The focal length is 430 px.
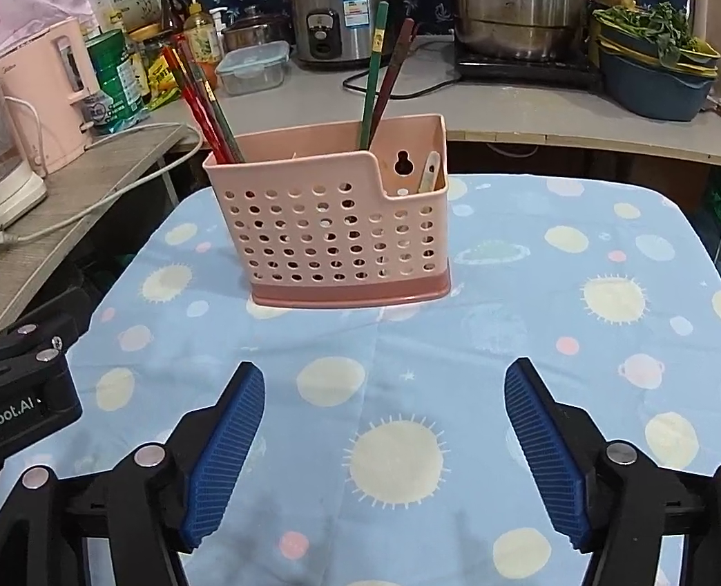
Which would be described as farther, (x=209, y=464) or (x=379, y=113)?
(x=379, y=113)

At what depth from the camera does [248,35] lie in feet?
2.928

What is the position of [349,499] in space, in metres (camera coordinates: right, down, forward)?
(-0.008, 0.134, 0.255)

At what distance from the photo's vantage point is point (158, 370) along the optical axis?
1.154 ft

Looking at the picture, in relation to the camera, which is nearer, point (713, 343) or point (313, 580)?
point (313, 580)

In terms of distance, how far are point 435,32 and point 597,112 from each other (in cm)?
61.0

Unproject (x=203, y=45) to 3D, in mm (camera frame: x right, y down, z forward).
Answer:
(-398, -597, 877)

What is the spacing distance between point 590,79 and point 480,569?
76.8 cm

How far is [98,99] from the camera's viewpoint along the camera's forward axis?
26.19 inches

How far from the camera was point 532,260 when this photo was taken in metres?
0.386

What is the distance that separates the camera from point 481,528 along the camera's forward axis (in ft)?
0.744

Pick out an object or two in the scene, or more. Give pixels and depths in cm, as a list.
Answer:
- pale handle (429, 174): 34.3 cm
- pink perforated utensil holder (338, 226): 32.3 cm

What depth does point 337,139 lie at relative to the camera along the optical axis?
336 mm

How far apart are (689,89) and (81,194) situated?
3.084 ft

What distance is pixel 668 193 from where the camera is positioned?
640mm

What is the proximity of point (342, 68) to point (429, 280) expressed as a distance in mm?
641

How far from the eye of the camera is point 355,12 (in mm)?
702

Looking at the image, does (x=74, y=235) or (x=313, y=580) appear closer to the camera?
(x=313, y=580)
